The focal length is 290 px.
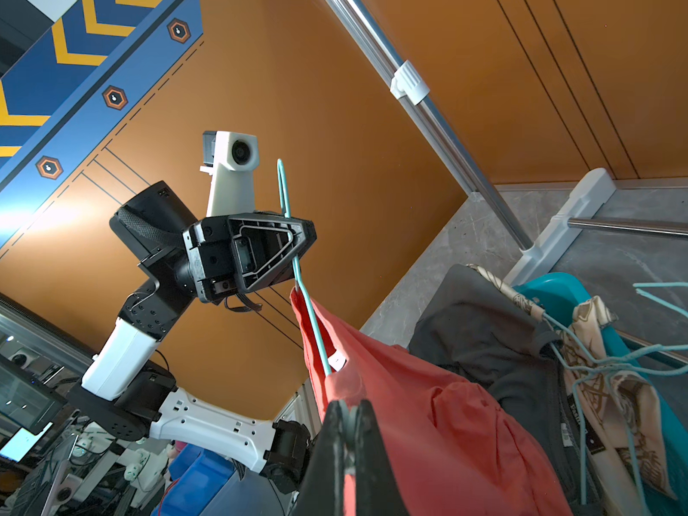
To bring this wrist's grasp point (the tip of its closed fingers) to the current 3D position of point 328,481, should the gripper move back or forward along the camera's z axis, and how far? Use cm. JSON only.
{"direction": "back", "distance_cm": 3.2}

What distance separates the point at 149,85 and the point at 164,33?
0.362 feet

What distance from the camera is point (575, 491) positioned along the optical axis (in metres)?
0.274

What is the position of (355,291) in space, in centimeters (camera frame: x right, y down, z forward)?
(3.6, 9.4, 87.7)

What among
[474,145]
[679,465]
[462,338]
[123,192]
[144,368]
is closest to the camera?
[679,465]

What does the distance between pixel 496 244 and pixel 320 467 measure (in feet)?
2.259

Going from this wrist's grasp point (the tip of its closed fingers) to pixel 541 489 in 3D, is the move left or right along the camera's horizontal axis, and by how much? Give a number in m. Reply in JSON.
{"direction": "right", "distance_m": 0.176}

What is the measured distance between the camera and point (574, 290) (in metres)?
0.346

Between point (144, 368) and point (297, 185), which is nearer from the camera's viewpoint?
point (144, 368)

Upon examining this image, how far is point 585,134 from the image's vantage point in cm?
52.6

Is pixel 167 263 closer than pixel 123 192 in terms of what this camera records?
Yes

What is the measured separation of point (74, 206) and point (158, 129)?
24.4 cm

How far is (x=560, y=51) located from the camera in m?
0.451

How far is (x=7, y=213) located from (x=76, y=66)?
326 mm

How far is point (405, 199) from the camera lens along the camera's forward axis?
86.3 cm

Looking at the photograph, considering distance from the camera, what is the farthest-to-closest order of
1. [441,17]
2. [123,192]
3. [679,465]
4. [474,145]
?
[474,145]
[123,192]
[441,17]
[679,465]

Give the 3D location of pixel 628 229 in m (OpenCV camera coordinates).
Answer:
(0.447, -0.041, 0.441)

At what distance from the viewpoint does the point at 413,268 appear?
848 millimetres

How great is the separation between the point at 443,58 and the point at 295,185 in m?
0.445

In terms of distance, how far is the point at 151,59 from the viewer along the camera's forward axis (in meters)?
0.641

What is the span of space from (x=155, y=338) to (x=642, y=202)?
76.0cm

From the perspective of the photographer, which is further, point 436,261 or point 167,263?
point 436,261

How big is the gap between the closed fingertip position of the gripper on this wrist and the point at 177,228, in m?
0.287

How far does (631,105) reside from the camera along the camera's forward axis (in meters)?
0.437

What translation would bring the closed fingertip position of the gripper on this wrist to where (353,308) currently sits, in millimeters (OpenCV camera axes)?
(26, 93, 788)

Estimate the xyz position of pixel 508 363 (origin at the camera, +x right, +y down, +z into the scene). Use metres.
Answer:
(0.213, 0.128, 0.372)

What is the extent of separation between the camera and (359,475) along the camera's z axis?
0.066 m
